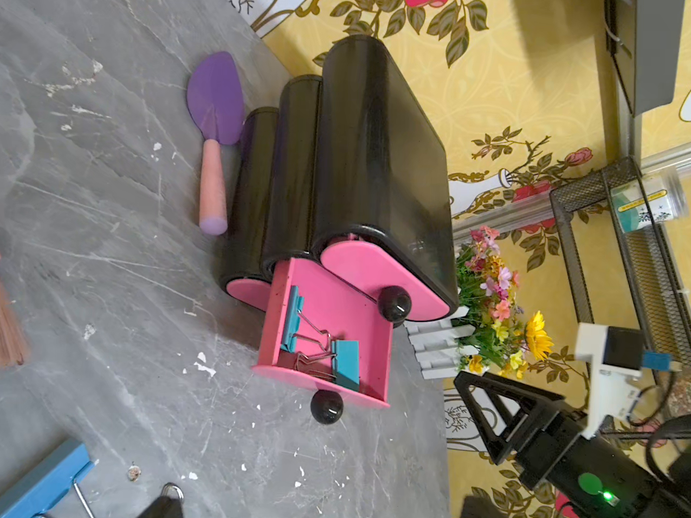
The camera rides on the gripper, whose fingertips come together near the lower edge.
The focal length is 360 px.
Align with the purple trowel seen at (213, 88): left or right?

left

How much up or down, in gripper terms, separates the jaws' aim from the purple trowel, in mm?

Looks like 114 mm up.

Would the purple trowel remain out ahead of the end effector after it moves 300 mm forward? Write 1 for yes and 0 for no.

1

